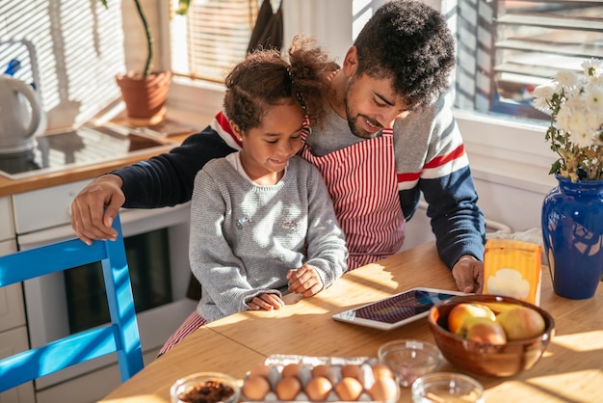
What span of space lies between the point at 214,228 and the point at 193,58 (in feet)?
5.00

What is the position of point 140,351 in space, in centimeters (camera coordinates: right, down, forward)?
(-31, 29, 155)

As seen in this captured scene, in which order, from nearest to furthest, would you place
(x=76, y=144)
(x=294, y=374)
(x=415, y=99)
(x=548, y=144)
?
(x=294, y=374) < (x=415, y=99) < (x=548, y=144) < (x=76, y=144)

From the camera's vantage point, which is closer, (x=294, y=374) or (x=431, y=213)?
(x=294, y=374)

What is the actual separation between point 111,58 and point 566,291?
1961 mm

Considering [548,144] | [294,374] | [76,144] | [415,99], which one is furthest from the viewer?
[76,144]

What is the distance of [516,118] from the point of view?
2.16 metres

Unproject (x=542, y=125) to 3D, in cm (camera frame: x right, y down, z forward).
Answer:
(62, -19, 208)

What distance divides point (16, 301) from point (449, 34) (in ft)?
4.50

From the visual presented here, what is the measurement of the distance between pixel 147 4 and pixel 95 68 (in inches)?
12.8

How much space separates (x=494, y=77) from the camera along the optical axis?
2.21 meters

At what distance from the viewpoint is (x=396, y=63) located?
155cm

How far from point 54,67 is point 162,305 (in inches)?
35.6

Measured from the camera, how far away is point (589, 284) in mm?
1479

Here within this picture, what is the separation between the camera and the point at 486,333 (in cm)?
116

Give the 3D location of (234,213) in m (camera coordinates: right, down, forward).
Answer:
(-0.14, 0.03, 1.69)

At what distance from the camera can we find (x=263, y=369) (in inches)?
43.4

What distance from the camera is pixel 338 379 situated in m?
1.08

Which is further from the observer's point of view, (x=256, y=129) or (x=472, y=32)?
(x=472, y=32)

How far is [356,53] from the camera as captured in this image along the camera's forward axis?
165 cm

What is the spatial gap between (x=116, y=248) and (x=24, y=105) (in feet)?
3.68

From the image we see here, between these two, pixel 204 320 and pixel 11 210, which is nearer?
pixel 204 320

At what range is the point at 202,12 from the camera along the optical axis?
9.68 feet
